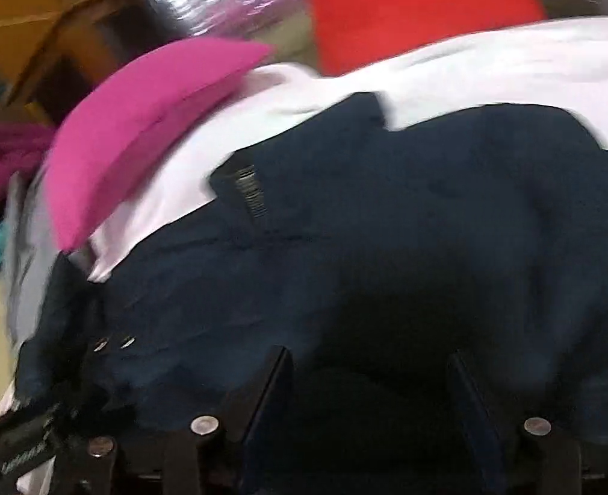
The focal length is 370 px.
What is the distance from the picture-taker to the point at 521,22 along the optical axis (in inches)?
17.03

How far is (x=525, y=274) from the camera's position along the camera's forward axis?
14.7 cm

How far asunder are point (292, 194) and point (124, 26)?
853mm

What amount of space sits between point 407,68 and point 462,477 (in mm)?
462

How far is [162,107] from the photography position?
442 mm

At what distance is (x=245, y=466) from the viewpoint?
0.07m

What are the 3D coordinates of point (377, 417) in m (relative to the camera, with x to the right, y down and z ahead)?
(0.031, 0.075, 0.149)

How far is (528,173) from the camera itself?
0.576ft

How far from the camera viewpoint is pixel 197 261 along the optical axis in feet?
1.07

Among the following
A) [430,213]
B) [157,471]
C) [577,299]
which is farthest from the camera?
[430,213]

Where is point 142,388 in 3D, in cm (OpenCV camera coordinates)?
(-12.4, 10.2, 24.4)

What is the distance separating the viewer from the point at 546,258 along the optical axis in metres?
0.14

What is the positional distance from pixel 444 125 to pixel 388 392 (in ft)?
0.61

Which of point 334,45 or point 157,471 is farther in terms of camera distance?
point 334,45

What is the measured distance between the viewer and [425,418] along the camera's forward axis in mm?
138

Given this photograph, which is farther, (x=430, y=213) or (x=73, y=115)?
(x=73, y=115)

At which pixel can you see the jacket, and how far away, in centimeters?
(481,224), 17.9 centimeters

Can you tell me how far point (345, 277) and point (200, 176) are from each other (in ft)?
1.13
